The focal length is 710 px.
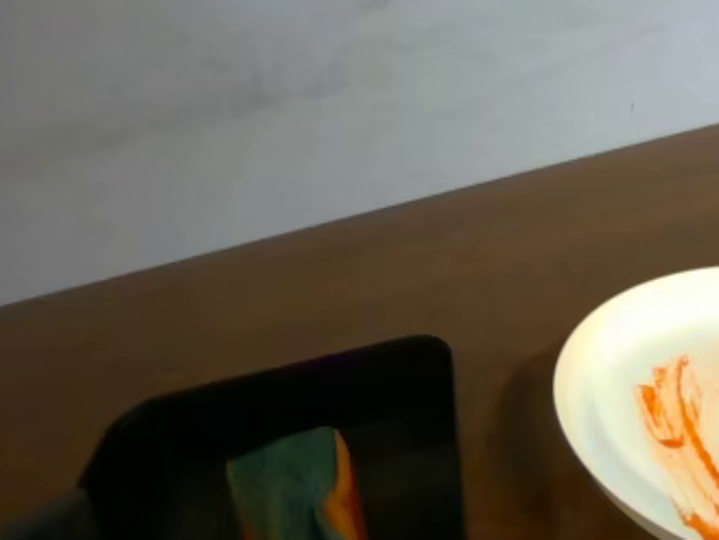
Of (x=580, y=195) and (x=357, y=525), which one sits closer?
(x=357, y=525)

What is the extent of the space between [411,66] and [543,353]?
281 millimetres

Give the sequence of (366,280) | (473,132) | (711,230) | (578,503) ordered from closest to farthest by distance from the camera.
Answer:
1. (578,503)
2. (711,230)
3. (366,280)
4. (473,132)

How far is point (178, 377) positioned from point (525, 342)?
23.8 centimetres

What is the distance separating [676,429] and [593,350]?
5.6 cm

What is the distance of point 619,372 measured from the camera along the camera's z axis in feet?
1.074

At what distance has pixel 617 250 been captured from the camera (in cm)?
45.1

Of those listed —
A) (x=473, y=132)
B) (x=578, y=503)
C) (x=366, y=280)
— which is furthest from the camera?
(x=473, y=132)

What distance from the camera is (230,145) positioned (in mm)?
612

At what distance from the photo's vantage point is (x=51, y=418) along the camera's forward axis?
1.662ft

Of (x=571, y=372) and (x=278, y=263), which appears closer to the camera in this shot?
(x=571, y=372)

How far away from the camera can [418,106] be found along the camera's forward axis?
1.914 feet

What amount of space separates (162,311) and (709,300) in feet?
1.364

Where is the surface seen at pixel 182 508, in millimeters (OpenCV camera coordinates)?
(-90, 123, 380)

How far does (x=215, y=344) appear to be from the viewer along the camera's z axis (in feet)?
1.702

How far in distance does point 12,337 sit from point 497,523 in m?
0.491

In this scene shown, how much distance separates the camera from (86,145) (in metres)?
0.622

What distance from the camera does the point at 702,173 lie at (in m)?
0.503

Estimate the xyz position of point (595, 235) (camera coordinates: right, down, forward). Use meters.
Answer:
(0.164, -0.024, 0.476)

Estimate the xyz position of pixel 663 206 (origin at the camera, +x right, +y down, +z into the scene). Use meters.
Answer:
(0.216, -0.045, 0.481)

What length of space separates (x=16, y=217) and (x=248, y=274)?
0.220 meters

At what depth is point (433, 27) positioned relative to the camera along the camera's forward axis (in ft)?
1.809

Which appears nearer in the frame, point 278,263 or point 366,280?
point 366,280
